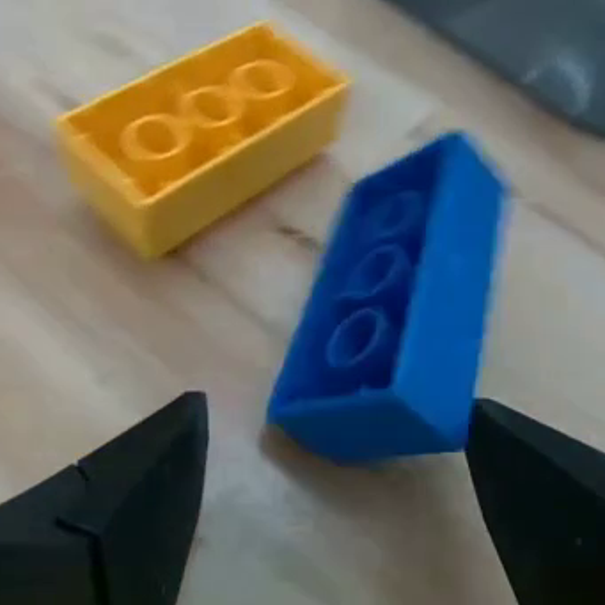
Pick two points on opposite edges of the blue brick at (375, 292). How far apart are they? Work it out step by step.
True size ≈ 3.4 cm
Edge pixels: (315, 282), (486, 312)
Size in pixels = √((486 − 315)² + (312 − 282)²) = 174 px
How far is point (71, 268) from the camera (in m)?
0.133
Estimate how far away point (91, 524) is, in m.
0.060
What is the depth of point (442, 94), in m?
0.181
